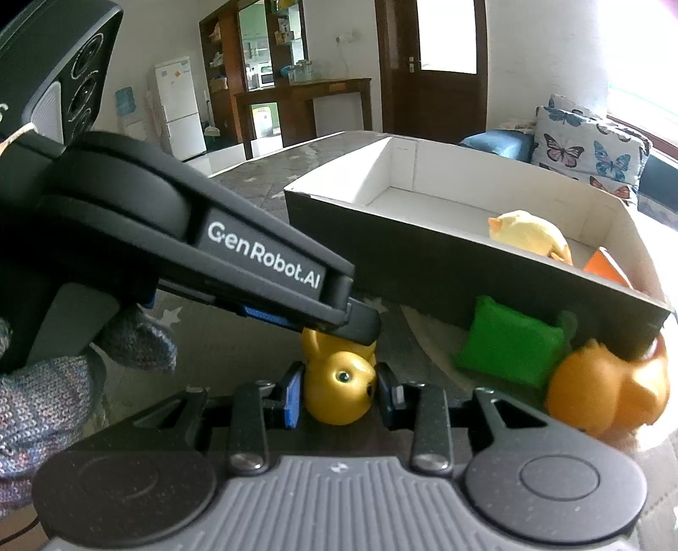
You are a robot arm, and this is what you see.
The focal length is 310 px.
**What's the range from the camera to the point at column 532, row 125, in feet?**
4.2

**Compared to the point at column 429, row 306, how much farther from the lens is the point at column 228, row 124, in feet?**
11.4

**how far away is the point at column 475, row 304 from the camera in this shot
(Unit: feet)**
0.6

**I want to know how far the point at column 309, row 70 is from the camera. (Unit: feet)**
7.0

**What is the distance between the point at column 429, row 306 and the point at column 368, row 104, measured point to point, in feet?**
8.3

